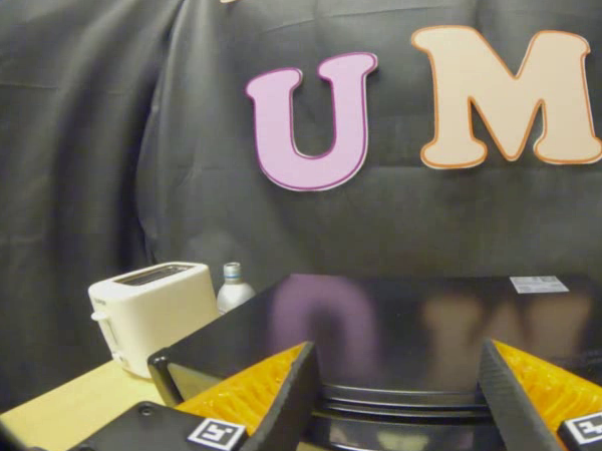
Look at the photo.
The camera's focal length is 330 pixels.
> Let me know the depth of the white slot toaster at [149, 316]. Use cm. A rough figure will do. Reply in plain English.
The white slot toaster at [149, 316] has a depth from the camera of 42 cm.
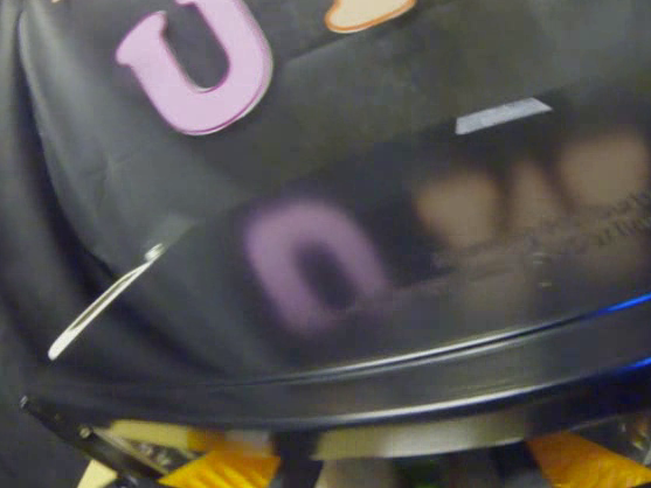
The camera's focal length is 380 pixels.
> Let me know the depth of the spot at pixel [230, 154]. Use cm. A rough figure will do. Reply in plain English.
The spot at pixel [230, 154] has a depth from the camera of 60 cm.
